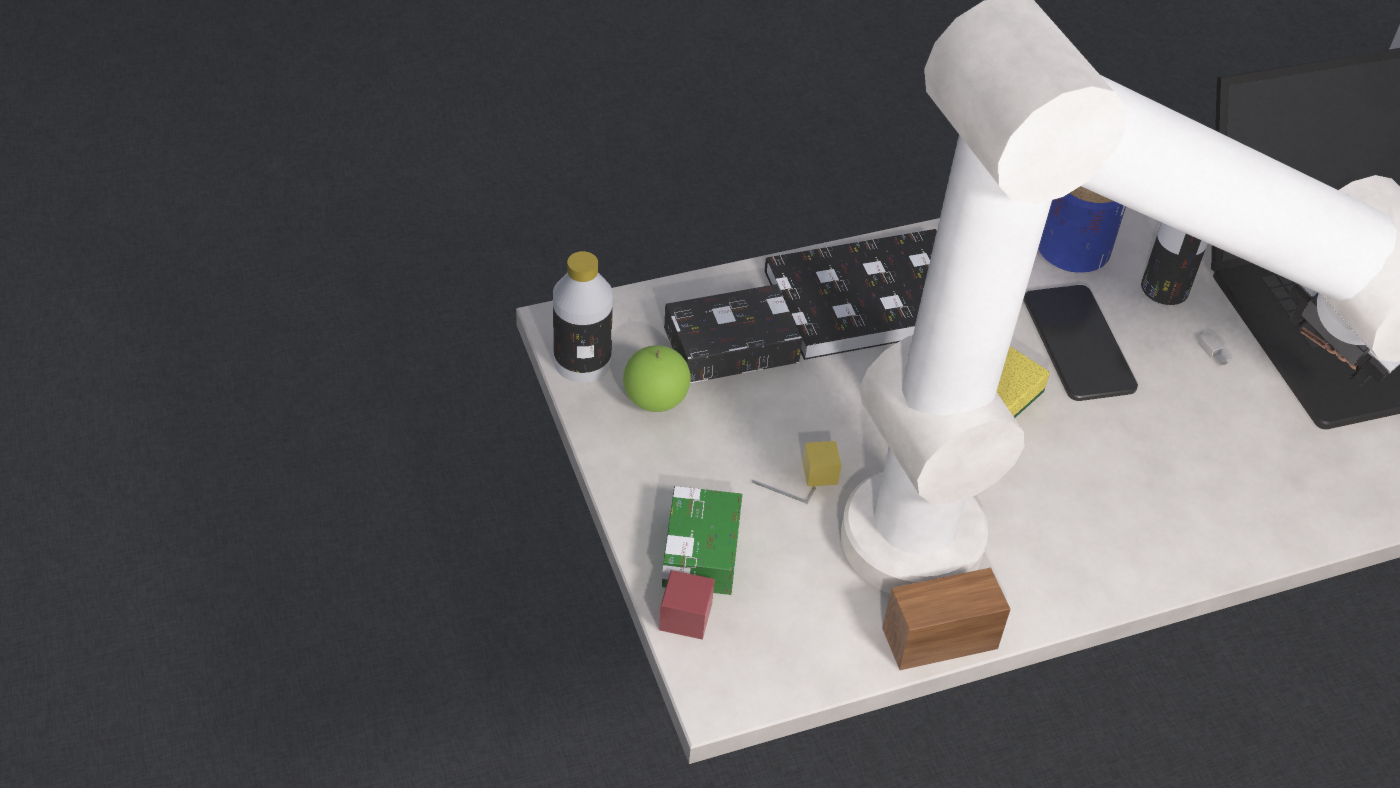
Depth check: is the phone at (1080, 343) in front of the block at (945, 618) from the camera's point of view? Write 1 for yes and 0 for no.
0
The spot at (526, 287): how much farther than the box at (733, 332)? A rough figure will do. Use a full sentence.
Relative to the box at (733, 332), the spot at (526, 287) is further back by 1.3 metres.
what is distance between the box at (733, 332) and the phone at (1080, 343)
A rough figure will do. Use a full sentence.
Going straight from the box at (733, 332) to the phone at (1080, 343) covers 0.4 metres.
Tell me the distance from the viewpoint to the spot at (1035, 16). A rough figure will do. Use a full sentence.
The spot at (1035, 16) lies at roughly 1.3 metres from the camera.
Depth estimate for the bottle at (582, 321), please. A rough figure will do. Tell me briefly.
The depth of the bottle at (582, 321) is 1.7 metres.
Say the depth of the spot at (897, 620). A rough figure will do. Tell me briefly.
The scene depth at the spot at (897, 620) is 1.6 metres.
